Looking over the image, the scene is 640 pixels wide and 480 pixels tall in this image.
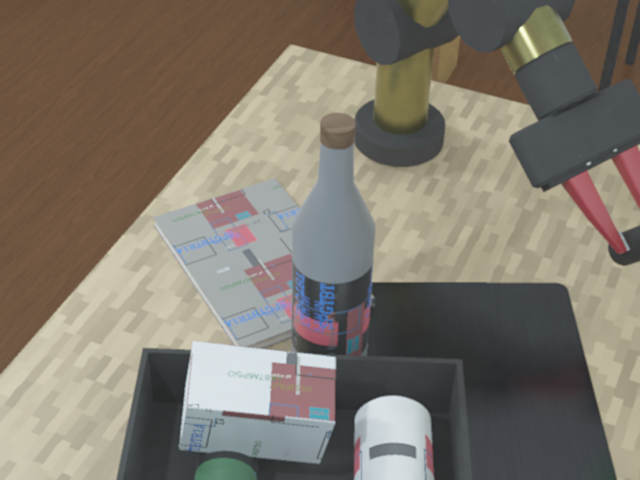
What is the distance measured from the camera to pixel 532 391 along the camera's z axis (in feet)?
3.70

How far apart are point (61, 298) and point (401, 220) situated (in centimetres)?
133.2

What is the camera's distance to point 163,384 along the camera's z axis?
1.09 m

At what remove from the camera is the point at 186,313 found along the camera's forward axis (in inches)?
47.31

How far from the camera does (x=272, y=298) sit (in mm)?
1202

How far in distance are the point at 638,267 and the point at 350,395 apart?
39.5 cm

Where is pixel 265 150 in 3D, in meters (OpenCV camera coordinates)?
(-0.069, -0.113, 1.420)

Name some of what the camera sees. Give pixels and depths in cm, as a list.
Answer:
- box (258, 402): 95.2 cm
- book (239, 259): 124.6 cm

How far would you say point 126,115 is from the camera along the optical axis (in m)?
2.99

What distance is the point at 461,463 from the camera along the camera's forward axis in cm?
98.9

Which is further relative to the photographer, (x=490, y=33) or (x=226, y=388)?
(x=490, y=33)

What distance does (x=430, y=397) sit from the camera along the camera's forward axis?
42.78 inches

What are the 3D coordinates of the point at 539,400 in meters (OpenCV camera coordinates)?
(0.218, 0.159, 1.120)

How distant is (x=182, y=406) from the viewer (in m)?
1.10

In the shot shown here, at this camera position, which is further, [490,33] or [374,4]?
[374,4]

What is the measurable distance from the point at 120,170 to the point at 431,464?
1949 mm

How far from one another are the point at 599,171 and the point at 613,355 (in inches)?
12.33

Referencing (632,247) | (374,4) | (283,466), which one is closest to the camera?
(283,466)
